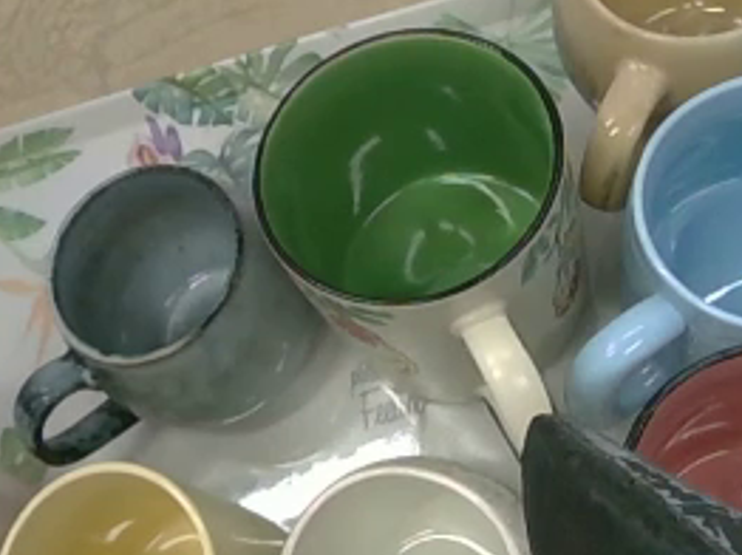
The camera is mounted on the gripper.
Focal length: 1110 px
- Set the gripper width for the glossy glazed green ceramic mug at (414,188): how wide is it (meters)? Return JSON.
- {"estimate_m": 0.132}
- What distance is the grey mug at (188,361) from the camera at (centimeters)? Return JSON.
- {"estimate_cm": 39.1}
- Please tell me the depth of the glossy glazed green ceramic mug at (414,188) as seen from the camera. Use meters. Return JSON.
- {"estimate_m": 0.441}
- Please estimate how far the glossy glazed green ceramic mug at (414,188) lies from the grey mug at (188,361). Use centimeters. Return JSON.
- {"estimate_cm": 12.0}
